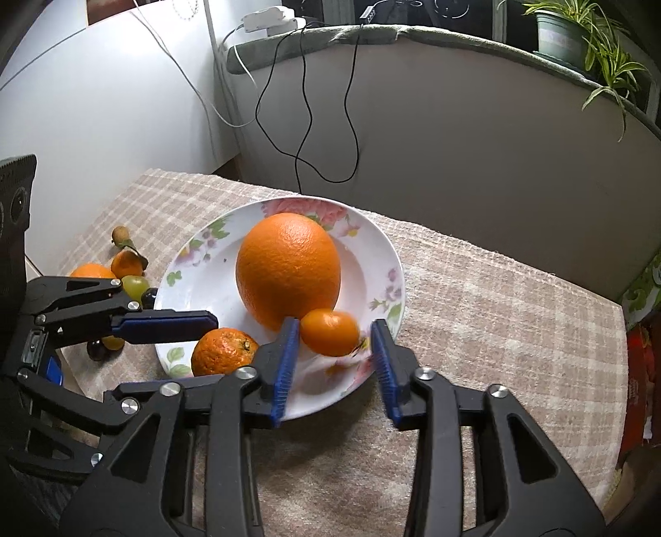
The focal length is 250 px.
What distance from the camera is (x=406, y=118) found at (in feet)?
1.315

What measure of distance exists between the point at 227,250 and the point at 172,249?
93mm

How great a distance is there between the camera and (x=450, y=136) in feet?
1.261

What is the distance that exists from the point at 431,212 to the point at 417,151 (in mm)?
145

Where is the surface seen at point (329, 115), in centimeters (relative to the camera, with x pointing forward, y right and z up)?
(45.6, -0.7, 29.5)

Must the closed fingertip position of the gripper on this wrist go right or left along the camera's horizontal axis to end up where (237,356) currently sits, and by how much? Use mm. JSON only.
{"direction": "left", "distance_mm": 46}

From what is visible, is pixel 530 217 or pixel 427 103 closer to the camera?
pixel 427 103

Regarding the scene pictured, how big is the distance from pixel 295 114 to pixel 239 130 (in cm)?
21.8

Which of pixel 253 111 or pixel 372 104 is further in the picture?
pixel 253 111

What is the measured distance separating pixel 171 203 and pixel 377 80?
0.395 meters

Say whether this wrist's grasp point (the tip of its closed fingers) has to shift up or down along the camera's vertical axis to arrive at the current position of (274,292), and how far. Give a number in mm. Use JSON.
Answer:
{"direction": "up", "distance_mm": 21}

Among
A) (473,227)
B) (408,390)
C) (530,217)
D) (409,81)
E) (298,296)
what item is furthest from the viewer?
(473,227)

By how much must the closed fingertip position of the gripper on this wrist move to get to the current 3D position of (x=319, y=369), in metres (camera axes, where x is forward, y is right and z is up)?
(0.004, -0.008, -0.024)

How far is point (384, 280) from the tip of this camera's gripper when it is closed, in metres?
0.050

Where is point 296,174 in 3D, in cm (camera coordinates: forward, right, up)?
(63.0, -9.3, 22.4)

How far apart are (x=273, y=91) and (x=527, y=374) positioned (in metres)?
0.619

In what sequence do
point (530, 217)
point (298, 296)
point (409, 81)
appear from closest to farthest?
point (298, 296) → point (409, 81) → point (530, 217)

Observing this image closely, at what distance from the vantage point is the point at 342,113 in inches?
17.46

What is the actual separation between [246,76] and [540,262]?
81.6 centimetres

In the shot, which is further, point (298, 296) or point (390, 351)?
point (298, 296)

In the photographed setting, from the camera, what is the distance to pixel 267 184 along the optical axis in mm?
714

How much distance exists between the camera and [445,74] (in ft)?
1.001

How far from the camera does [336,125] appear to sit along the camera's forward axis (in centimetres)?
47.0

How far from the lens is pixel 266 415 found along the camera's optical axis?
64 mm

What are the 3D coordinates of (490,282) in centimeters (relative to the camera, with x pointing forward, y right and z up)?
(18.0, 12.9, -1.8)

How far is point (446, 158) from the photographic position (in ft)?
1.377

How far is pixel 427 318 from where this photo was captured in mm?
168
